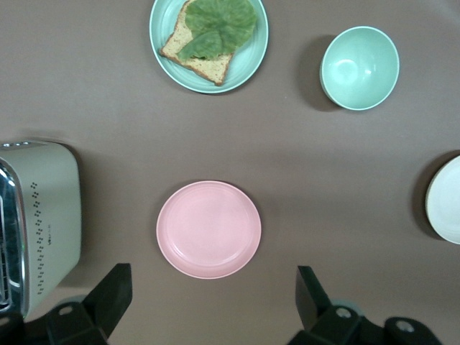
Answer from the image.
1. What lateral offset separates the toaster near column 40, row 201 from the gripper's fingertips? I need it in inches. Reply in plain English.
For the fingers to line up with the toaster near column 40, row 201, the hand should shift 10.2 inches to the left.
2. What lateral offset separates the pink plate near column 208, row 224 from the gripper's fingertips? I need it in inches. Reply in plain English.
For the fingers to line up with the pink plate near column 208, row 224, the hand should shift 1.4 inches to the left.
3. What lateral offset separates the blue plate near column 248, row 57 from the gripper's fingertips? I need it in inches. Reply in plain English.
For the fingers to line up with the blue plate near column 248, row 57, the hand should shift 1.5 inches to the right.
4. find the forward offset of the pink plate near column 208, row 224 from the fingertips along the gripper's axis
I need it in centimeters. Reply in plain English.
Looking down the gripper's axis, the fingertips are behind the pink plate near column 208, row 224 by 38.3 centimeters.
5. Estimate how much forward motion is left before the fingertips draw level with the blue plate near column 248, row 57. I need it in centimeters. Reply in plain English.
The approach depth from the fingertips to the blue plate near column 248, row 57 is about 34.6 centimeters.
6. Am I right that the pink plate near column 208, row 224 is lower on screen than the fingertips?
No.
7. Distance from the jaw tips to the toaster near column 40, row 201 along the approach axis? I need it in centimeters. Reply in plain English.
The approach depth from the fingertips to the toaster near column 40, row 201 is about 22.3 centimeters.
